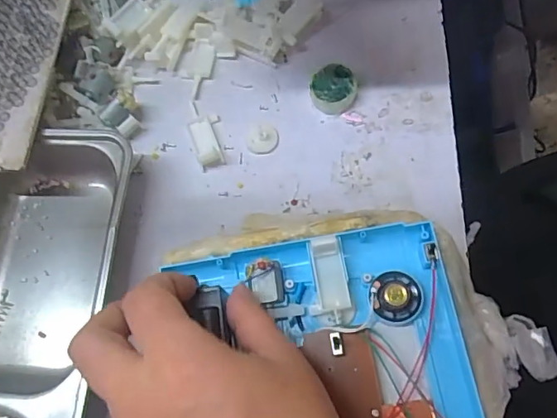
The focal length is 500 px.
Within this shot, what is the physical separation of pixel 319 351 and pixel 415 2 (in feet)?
0.933

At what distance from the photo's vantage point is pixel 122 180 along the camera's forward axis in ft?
1.054

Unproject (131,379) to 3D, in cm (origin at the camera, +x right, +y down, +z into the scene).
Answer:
(-5.9, 6.8, 19.9)

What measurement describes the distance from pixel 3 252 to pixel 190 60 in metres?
0.196

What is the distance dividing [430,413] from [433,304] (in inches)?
2.28

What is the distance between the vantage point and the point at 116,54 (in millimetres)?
389

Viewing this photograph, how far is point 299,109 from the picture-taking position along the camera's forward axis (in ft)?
1.226

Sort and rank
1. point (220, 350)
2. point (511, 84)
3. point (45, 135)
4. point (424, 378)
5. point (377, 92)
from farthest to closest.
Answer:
point (511, 84) → point (377, 92) → point (45, 135) → point (424, 378) → point (220, 350)

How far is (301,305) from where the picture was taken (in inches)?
11.34

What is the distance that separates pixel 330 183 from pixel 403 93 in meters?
0.089

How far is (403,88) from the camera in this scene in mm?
373

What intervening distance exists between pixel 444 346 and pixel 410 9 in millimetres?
263

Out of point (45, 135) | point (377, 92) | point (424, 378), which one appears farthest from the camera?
point (377, 92)

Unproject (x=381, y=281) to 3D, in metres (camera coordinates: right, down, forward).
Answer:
(0.059, 0.041, 0.286)

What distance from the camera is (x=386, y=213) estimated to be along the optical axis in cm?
30.0

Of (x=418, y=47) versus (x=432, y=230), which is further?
(x=418, y=47)

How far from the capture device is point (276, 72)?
0.385 metres

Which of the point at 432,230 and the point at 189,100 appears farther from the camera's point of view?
the point at 189,100

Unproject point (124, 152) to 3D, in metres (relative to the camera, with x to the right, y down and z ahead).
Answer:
(-0.100, -0.037, 0.329)

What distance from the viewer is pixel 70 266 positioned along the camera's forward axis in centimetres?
34.4

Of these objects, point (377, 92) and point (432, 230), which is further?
point (377, 92)

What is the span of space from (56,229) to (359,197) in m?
0.213

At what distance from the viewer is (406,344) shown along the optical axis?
11.14 inches
